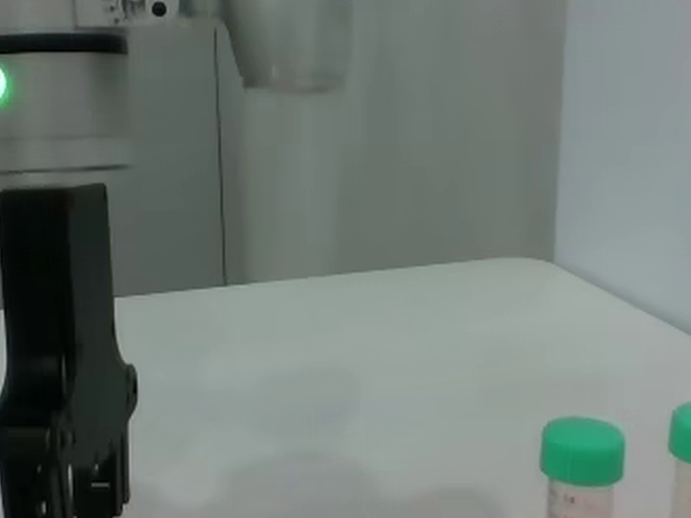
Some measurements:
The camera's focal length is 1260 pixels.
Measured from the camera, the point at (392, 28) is 150.7 centimeters away.
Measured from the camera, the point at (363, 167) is 162.6 centimeters away.
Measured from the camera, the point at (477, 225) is 135.7 centimeters away.
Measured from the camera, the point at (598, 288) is 90.9 centimeters away.
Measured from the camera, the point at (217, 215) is 233.5 centimeters away.
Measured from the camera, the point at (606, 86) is 88.5 centimeters away.
